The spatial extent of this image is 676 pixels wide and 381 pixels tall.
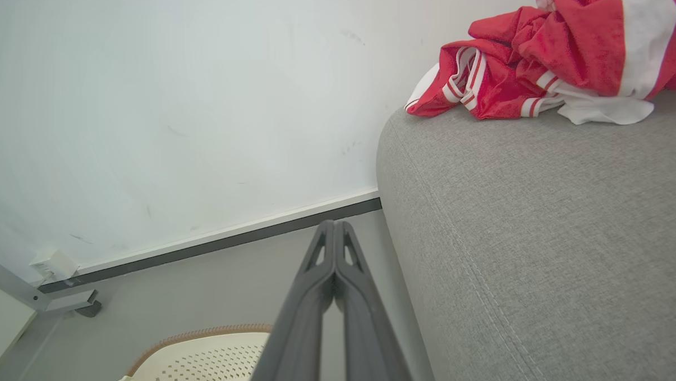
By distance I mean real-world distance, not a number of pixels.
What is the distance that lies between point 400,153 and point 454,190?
12.6 cm

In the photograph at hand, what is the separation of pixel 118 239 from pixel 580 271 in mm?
1025

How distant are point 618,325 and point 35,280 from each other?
4.325 feet

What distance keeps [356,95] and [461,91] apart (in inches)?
11.45

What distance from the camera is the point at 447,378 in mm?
214

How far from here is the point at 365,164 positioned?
2.272ft

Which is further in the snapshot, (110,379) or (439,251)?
(110,379)

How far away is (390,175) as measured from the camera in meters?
0.388

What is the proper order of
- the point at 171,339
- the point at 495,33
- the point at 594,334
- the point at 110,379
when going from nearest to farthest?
the point at 594,334, the point at 495,33, the point at 171,339, the point at 110,379

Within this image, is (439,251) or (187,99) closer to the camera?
(439,251)

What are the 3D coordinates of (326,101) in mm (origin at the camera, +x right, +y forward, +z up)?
(-26, 597, 190)

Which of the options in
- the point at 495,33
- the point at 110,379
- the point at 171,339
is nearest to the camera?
the point at 495,33

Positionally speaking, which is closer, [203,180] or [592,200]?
[592,200]

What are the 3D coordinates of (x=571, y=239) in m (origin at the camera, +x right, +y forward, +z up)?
(0.160, 0.179, -0.033)

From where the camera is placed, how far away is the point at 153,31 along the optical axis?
0.502 metres

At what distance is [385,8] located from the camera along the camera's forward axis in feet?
1.668

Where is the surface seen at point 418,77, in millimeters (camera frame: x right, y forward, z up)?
(165, 581, 234)

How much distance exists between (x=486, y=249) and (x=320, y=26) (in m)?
0.489

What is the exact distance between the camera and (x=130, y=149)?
2.057 feet

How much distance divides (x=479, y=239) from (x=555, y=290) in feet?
0.210

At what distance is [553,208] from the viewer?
0.200 metres

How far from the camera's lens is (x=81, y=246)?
0.787 metres

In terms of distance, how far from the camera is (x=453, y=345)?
207 mm
